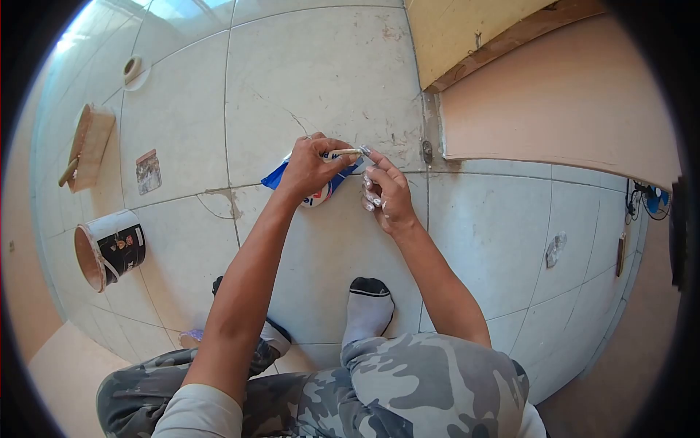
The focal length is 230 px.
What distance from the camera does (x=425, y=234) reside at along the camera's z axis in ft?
1.137

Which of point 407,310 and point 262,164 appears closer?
point 262,164

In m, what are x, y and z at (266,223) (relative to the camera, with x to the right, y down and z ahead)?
(-0.114, -0.013, 0.318)

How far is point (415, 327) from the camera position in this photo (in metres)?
0.516

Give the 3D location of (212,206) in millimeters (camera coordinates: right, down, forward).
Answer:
(-285, -55, 426)

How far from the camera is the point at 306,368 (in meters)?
0.548

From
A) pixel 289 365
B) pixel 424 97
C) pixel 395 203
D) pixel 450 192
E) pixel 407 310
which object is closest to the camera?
pixel 395 203

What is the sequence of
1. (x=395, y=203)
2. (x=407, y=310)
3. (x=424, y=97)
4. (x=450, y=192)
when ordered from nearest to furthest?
1. (x=395, y=203)
2. (x=424, y=97)
3. (x=450, y=192)
4. (x=407, y=310)

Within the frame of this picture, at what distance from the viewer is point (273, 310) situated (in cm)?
50.0

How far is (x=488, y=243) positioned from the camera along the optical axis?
1.503ft

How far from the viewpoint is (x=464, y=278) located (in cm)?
48.3

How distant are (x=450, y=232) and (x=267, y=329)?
449 millimetres

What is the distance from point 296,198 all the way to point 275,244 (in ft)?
0.255

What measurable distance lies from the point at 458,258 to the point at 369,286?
21.5 centimetres

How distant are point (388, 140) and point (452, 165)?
14.5 centimetres

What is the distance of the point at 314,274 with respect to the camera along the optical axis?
47.0cm

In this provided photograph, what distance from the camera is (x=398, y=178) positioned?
1.166 ft

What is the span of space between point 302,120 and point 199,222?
1.034 ft

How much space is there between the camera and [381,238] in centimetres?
44.5

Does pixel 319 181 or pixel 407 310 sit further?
pixel 407 310

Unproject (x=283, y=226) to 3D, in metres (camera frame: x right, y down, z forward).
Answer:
(-0.092, -0.009, 0.334)

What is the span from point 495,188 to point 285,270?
1.660 feet

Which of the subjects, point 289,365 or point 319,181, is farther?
point 289,365
